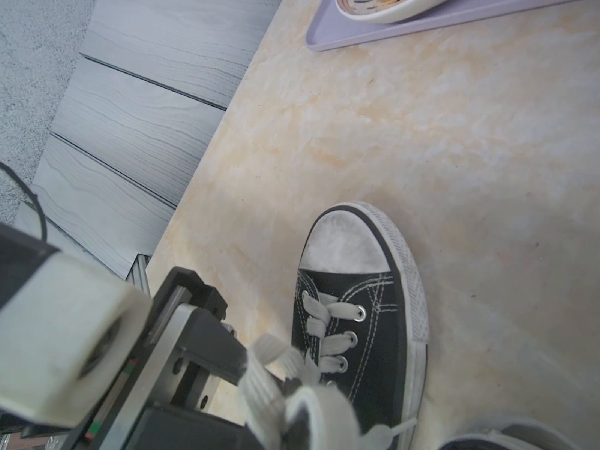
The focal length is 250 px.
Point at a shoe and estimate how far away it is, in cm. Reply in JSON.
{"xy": [359, 329], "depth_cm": 15.2}
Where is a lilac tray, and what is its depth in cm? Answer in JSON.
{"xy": [335, 32], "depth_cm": 29.8}
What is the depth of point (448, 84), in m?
0.18
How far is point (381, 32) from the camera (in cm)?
23.6
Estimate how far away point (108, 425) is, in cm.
9.3
